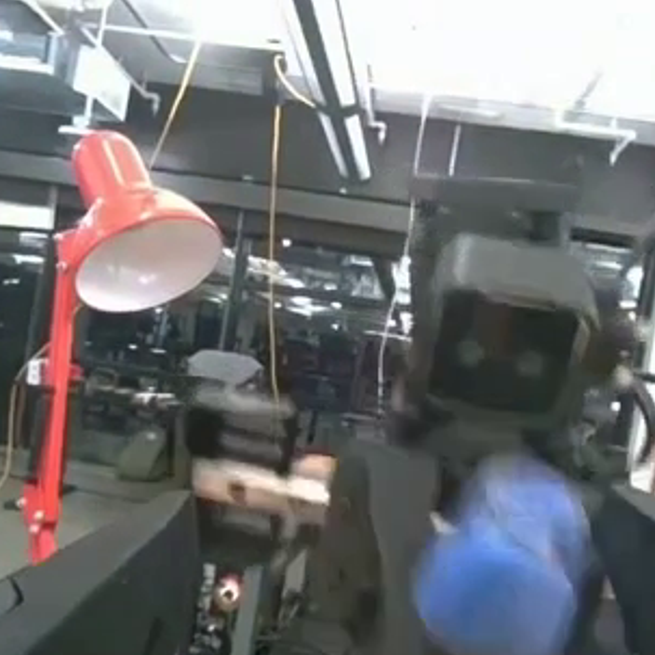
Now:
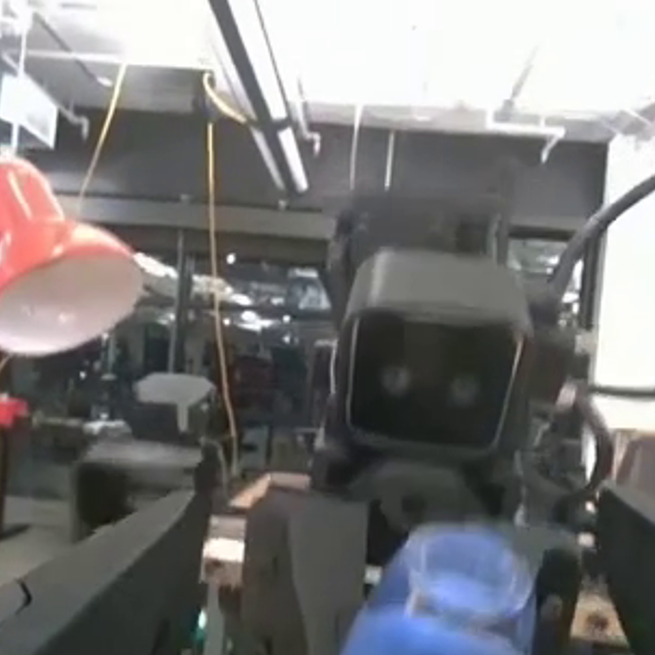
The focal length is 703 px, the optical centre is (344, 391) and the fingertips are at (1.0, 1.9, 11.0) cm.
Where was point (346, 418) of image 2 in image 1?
[424, 383]
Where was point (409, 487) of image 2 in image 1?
[475, 447]
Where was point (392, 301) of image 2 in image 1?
[472, 281]
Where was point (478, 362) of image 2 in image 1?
[544, 341]
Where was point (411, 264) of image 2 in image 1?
[489, 249]
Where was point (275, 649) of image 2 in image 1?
[347, 578]
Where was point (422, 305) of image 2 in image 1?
[499, 287]
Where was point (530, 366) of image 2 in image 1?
[590, 347]
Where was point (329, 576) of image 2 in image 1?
[401, 514]
